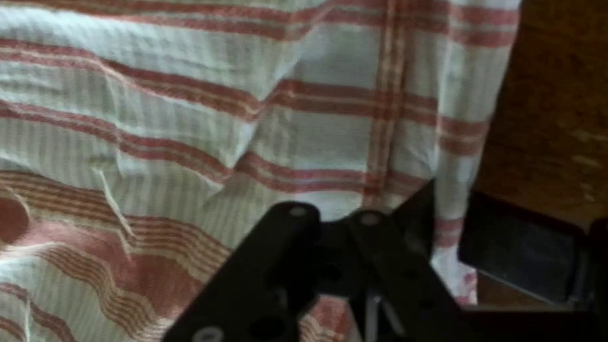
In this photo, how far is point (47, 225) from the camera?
246mm

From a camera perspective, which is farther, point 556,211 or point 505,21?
point 556,211

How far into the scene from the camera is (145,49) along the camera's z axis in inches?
7.15

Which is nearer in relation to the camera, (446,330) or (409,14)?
(446,330)

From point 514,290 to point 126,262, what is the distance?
16.9 centimetres

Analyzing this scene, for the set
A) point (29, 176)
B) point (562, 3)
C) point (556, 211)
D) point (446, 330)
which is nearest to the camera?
point (446, 330)

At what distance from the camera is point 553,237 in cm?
11.3

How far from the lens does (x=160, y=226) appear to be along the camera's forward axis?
0.21 meters

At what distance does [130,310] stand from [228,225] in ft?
0.24

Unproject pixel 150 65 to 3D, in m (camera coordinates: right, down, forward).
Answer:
(-0.056, -0.039, 0.184)

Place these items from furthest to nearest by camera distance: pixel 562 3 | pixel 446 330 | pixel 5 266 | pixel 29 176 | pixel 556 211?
pixel 5 266 > pixel 29 176 > pixel 556 211 > pixel 562 3 > pixel 446 330

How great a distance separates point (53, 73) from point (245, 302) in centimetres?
15.4

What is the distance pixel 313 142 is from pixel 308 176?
0.01 metres

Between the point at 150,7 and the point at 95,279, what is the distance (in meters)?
0.14

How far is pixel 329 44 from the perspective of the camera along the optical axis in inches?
6.11

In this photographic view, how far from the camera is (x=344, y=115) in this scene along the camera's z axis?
0.538 ft

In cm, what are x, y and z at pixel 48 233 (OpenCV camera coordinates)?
(-12.2, 3.0, 25.0)

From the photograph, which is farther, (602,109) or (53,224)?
(53,224)

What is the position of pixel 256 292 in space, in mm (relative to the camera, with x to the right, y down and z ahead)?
(-9, 24, 100)

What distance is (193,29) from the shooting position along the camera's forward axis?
16.9 centimetres

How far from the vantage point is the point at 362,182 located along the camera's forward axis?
6.79 inches

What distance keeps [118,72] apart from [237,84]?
1.96 inches

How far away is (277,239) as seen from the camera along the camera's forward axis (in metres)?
0.12
